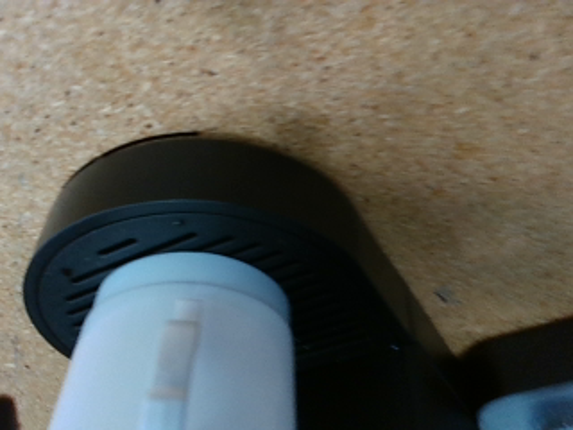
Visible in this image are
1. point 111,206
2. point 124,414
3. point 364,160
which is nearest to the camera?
point 124,414

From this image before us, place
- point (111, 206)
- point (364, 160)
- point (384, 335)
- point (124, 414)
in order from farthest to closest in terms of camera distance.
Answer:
point (384, 335) > point (364, 160) > point (111, 206) > point (124, 414)

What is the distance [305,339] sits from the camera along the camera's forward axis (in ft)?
0.665

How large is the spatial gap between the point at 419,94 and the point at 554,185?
0.210 ft

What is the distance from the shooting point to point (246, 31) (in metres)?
0.144

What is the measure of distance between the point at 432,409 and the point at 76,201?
141 mm

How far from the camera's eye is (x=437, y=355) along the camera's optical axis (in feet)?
0.762

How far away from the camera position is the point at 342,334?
0.653 feet

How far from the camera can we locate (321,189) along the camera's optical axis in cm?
17.3

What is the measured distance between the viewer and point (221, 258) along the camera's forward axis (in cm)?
16.5

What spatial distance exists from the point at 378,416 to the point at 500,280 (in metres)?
0.079

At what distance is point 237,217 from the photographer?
6.06 inches

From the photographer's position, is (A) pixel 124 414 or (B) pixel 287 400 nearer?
(A) pixel 124 414

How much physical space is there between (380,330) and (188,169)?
0.091 m

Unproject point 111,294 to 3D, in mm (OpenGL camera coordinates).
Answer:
(-55, -24, -163)

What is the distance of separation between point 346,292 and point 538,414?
0.121m

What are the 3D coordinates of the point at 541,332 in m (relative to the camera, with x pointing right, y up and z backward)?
(0.111, -0.054, -0.250)

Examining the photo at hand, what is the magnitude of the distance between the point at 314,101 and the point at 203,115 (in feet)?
0.110

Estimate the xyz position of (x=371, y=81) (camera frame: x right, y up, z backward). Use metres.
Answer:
(0.022, 0.038, -0.156)

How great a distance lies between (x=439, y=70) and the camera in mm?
154

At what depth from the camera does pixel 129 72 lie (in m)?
0.153

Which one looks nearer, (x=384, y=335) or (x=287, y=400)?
(x=287, y=400)

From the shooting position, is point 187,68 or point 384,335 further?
point 384,335
